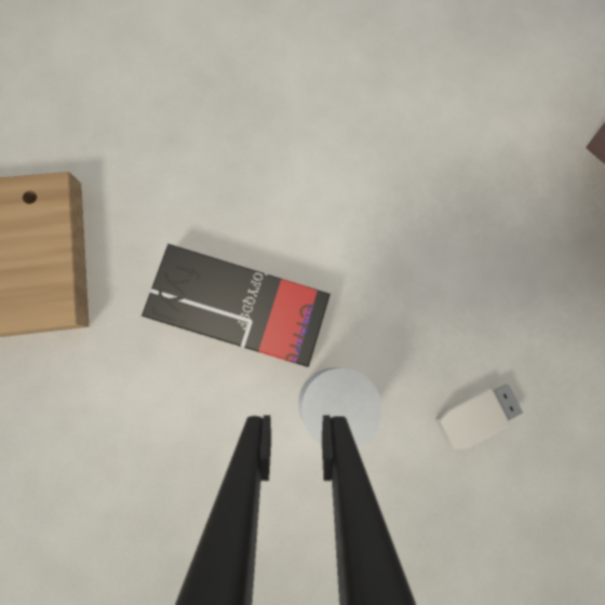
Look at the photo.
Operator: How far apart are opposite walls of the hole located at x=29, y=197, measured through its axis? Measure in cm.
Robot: 0.6
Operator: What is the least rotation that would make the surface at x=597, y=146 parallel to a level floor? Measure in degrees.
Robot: 90
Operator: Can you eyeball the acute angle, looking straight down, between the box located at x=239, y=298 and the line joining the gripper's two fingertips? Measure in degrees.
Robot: 17
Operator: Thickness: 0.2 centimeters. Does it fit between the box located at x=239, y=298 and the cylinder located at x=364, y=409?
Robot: yes
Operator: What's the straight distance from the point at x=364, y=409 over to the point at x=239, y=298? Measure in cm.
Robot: 7.1
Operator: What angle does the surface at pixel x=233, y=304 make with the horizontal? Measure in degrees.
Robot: 0
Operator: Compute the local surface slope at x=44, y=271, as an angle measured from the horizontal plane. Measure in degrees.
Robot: 0
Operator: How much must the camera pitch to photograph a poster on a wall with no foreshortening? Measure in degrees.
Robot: 81
